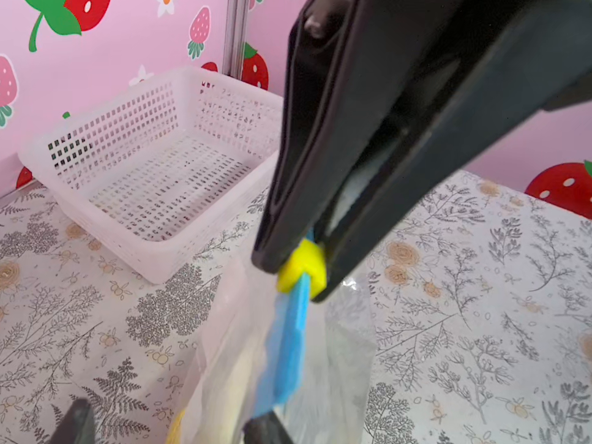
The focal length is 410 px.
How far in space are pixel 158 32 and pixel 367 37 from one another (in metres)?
0.721

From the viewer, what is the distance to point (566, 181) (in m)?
0.791

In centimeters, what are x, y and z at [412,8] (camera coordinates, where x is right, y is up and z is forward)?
(2.2, 4.0, 8.9)

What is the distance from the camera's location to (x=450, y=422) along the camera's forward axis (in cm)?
46.0

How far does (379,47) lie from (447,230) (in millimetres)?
601

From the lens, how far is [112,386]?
386 millimetres

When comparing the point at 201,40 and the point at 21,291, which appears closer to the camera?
the point at 21,291

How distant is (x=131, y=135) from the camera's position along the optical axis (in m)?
0.608

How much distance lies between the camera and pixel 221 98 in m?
0.664

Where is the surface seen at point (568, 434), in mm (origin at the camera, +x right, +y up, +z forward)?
(234, -177, 486)

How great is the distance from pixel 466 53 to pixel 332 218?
0.046 meters

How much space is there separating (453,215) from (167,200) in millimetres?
416

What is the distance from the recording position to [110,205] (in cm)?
54.5

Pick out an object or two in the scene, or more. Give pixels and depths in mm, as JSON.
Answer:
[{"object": "basket", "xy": [111, 135], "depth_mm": 570}]

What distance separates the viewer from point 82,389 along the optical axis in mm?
376

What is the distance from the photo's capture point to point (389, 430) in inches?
17.25

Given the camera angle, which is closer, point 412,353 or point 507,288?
point 412,353

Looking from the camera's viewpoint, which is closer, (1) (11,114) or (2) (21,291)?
(2) (21,291)
